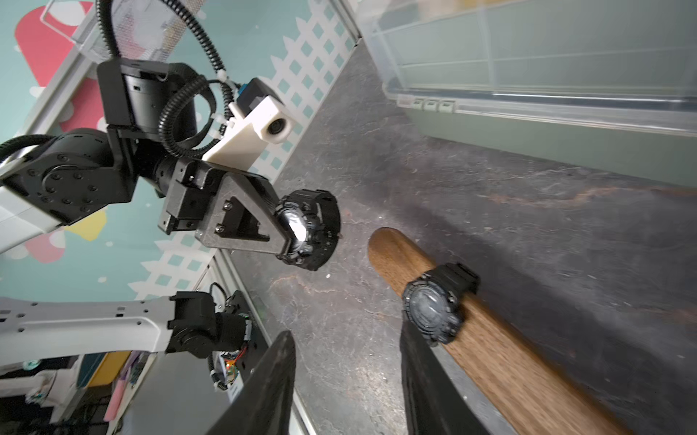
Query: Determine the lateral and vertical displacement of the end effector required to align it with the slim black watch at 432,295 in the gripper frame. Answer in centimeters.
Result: right: 7.8 centimetres, then down: 7.1 centimetres
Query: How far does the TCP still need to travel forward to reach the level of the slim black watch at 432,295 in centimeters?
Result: 10.1 centimetres
